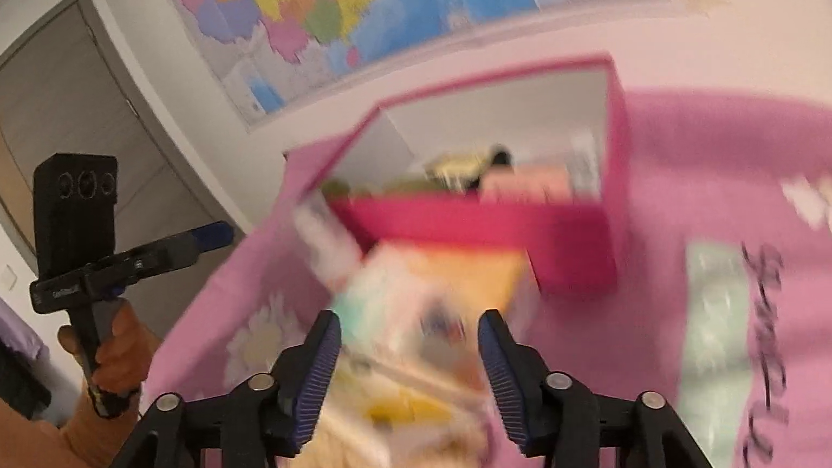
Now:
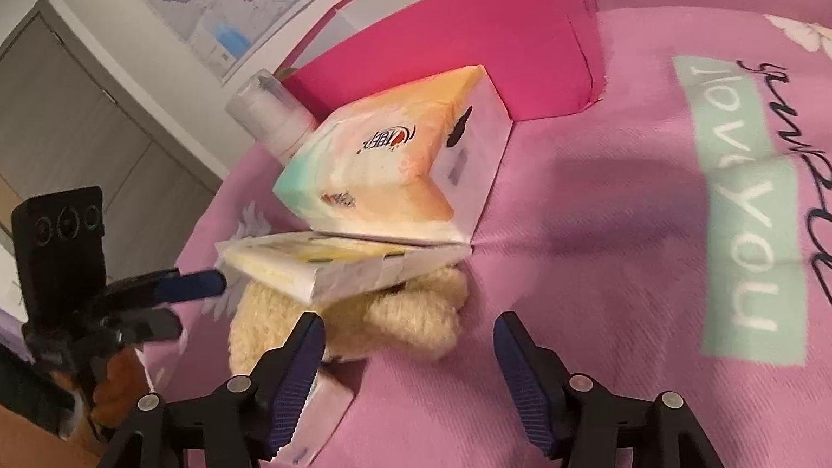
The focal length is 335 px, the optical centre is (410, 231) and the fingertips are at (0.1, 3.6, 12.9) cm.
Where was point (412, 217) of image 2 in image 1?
[451, 381]
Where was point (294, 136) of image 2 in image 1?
[343, 266]
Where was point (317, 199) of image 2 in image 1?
[368, 345]
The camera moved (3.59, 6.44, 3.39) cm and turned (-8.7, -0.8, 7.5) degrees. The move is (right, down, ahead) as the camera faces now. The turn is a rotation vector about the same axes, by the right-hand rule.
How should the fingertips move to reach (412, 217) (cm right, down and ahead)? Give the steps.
In image 1: (451, 381)
Lens distortion: too large to triangulate
Depth by eye ~ 15.1 cm
Right of the camera = (x - centre x) * depth / focal length = (412 - 410) * 15.1 / 335 = 0.1 cm
Down from the camera = (y - centre y) * depth / focal length = (217 - 231) * 15.1 / 335 = -0.6 cm
Offset = (right, down, depth) - fingertips = (0.1, -0.6, 15.1) - (0.1, 3.6, 12.9) = (0.0, -4.2, 2.2) cm
Would the fingertips close on that exact spot? no
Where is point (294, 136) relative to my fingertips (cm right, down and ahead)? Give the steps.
In image 1: (343, 266)
Lens distortion: too large to triangulate
Depth by eye ~ 22.1 cm
Right of the camera ~ -8.2 cm
Down from the camera ~ -6.8 cm
Offset = (right, down, depth) - fingertips = (-8.2, -6.8, 22.1) - (0.1, 3.6, 12.9) = (-8.3, -10.4, 9.2) cm
Would the fingertips close on that exact spot? no
